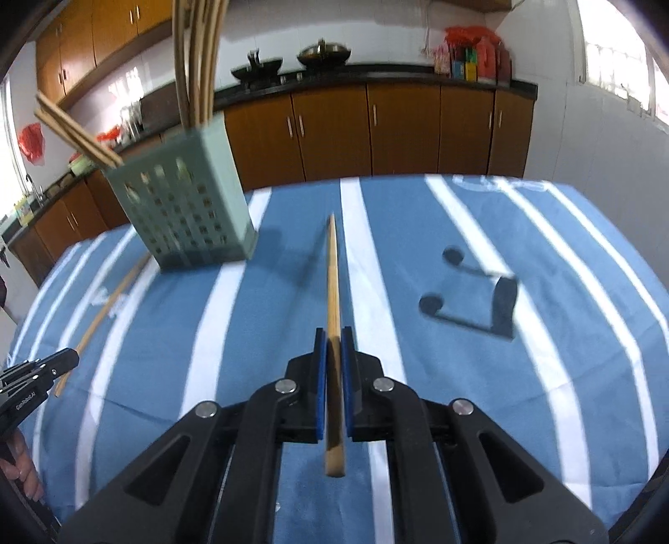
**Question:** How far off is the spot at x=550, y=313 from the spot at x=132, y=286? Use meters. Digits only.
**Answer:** 0.454

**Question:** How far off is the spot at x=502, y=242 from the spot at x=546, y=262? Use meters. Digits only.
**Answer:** 0.059

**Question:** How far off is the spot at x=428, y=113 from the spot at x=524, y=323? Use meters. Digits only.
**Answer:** 1.375

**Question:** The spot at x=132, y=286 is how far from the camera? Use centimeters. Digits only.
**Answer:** 25.0

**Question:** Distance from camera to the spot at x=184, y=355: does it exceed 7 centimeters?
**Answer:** Yes.

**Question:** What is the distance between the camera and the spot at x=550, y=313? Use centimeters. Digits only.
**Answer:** 16.6

